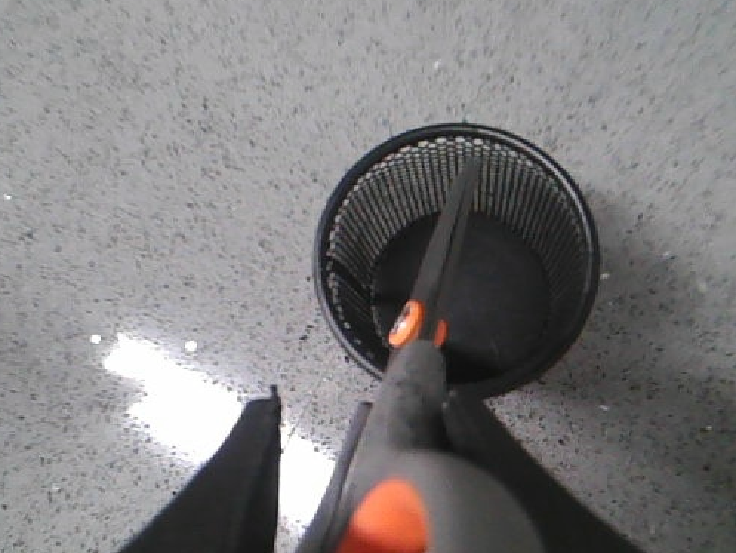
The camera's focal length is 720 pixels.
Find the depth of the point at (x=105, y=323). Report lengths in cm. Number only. 33.7
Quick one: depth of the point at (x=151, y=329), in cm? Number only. 33.3
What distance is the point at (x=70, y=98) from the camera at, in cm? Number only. 36.2
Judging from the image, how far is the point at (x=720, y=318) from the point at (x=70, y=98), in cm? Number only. 31.8
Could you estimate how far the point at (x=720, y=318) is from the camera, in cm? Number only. 30.3
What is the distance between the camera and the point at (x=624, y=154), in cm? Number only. 32.0
